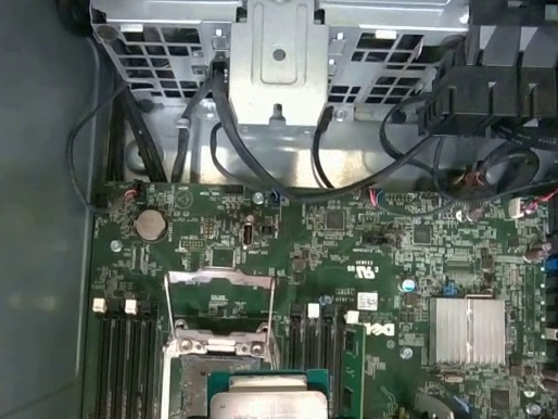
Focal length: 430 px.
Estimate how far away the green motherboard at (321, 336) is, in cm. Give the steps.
Real span ≈ 30.0 cm
Opposite edges: (87, 324), (545, 348)
Apparent span = sqrt((545 - 87)^2 + (348 - 324)^2) = 459 px
Distance from the camera = focal length * real span / apparent span = 430 * 30.0 / 459 = 28.1 cm
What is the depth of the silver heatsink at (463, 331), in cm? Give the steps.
Real span ≈ 4.6 cm
Opposite edges: (431, 331), (505, 331)
Apparent span = 505 - 431 = 74 px
Distance from the camera = focal length * real span / apparent span = 430 * 4.6 / 74 = 26.7 cm
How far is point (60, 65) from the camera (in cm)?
23.9
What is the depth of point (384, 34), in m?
0.22
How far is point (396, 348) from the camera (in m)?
0.28
